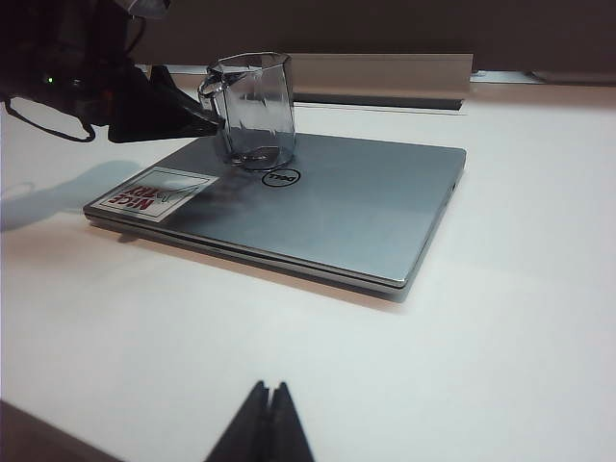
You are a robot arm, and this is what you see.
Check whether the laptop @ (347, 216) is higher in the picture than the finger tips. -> Yes.
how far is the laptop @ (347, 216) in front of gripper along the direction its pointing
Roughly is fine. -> Moving straight along its axis, the tool tip reaches the level of the laptop @ (347, 216) after 26 centimeters.
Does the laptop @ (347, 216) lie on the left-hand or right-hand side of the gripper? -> To line up with the laptop @ (347, 216), the gripper must shift right.
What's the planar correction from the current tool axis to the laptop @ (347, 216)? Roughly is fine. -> The alignment correction needed for the laptop @ (347, 216) in the tool frame is 3 centimeters to the right and 10 centimeters down.
